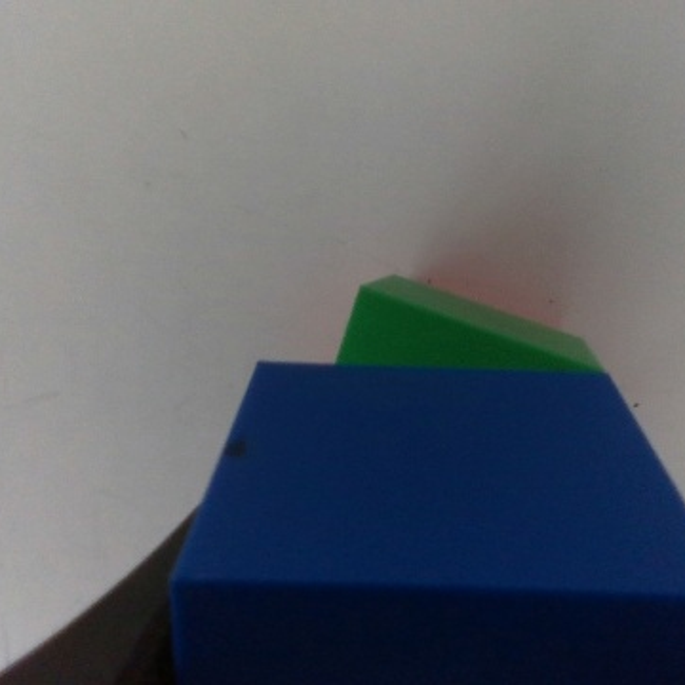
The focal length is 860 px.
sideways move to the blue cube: Right by 1 mm.
